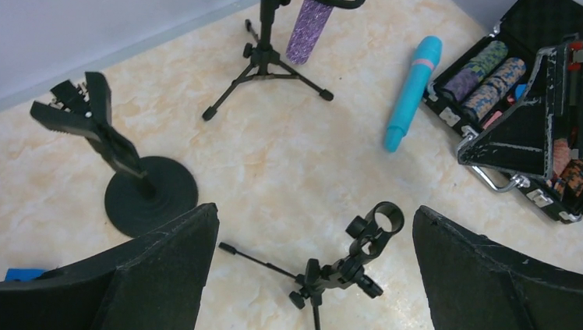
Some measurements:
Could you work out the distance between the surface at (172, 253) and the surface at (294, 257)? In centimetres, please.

34 cm

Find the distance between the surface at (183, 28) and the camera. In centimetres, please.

57 cm

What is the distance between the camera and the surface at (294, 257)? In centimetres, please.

43 cm

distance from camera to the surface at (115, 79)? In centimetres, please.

51 cm

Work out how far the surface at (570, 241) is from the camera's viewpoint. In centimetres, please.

49 cm

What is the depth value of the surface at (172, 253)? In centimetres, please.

11 cm

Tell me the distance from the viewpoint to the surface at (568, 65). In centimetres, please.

24 cm

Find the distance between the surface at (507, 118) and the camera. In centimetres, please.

27 cm

